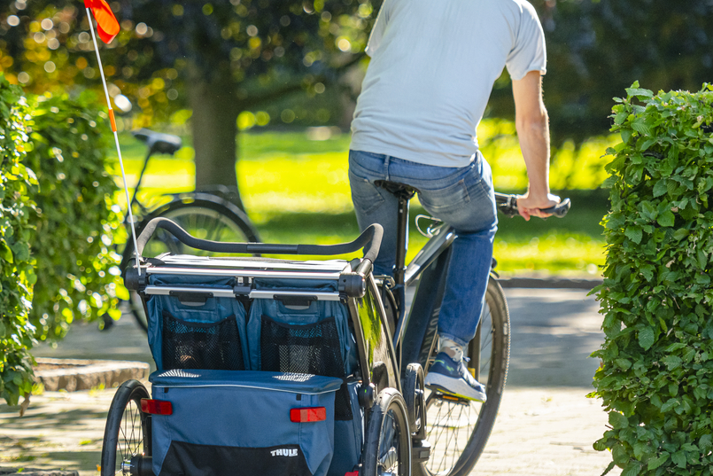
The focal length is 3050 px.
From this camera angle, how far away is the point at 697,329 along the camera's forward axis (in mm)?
9282

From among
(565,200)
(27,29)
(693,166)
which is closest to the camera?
(693,166)

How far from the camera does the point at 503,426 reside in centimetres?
1566

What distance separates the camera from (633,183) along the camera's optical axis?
9358mm

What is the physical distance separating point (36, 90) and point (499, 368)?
29.2 metres

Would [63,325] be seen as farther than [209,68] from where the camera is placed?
No

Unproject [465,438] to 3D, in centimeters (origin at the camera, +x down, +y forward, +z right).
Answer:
(86, 1307, 47)

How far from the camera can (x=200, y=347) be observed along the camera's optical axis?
10194mm

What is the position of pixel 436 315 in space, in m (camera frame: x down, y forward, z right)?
(0.30, 11.81, 0.31)

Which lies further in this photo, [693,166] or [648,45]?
[648,45]

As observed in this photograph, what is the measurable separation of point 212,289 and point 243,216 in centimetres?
1033

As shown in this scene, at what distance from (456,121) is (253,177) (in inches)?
2671

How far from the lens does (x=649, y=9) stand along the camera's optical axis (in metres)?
45.1

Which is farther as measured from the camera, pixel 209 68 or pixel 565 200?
pixel 209 68

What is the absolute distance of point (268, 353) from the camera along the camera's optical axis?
10.1 m

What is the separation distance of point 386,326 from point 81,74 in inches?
1246

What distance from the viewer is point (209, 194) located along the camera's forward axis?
21.1m

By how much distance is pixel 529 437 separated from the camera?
15.1 metres

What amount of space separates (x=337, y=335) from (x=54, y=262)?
661 cm

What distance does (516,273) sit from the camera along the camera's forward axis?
3095cm

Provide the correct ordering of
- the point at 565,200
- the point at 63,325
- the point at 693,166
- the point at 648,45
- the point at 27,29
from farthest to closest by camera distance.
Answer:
the point at 648,45, the point at 27,29, the point at 63,325, the point at 565,200, the point at 693,166

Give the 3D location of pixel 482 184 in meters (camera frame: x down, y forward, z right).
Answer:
(-0.20, 11.24, 0.46)

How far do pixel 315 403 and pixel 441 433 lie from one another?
123 inches
